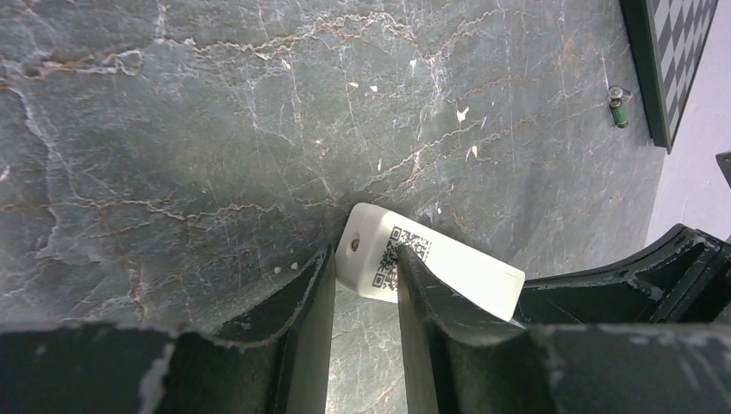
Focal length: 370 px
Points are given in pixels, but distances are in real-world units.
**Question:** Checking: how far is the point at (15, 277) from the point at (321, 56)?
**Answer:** Straight line: 10.7 cm.

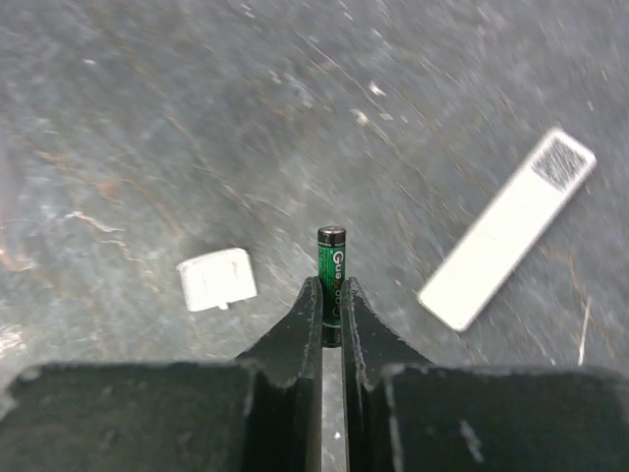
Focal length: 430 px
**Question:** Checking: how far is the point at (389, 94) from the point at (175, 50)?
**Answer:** Straight line: 17.1 cm.

